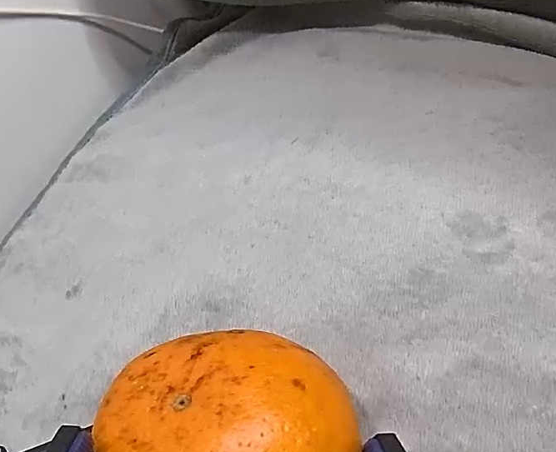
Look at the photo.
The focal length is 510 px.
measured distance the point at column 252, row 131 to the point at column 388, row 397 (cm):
14.7
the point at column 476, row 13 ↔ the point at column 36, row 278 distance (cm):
25.9
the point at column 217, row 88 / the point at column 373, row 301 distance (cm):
17.2
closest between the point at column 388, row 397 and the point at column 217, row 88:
point at column 388, row 397
